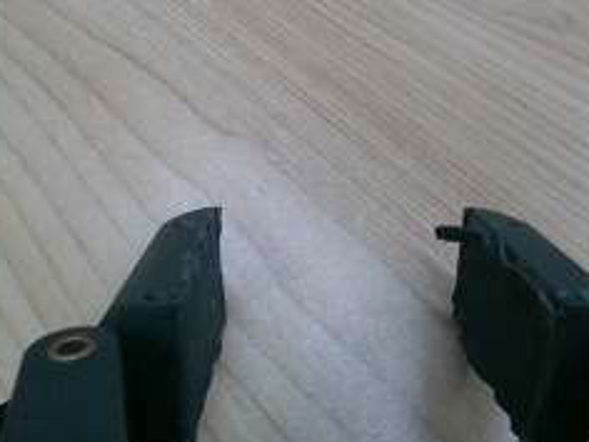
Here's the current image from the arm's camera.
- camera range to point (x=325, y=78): 142 millimetres
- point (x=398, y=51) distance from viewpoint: 147 millimetres
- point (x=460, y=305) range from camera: 106 millimetres
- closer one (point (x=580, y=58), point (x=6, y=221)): Point (x=6, y=221)
